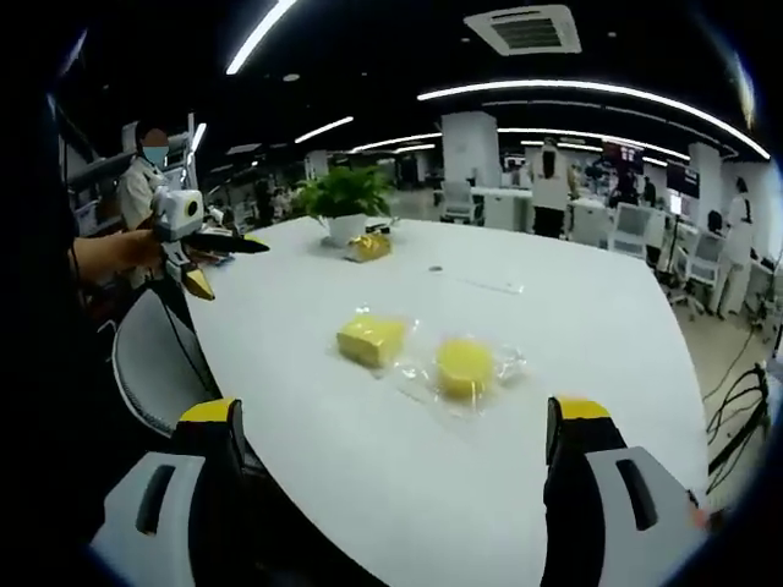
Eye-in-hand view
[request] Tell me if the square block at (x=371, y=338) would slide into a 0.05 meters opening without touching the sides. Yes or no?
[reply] No
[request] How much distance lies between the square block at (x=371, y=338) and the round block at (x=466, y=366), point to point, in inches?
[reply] 6
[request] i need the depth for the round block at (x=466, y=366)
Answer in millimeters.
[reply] 308
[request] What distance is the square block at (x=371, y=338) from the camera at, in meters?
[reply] 0.38
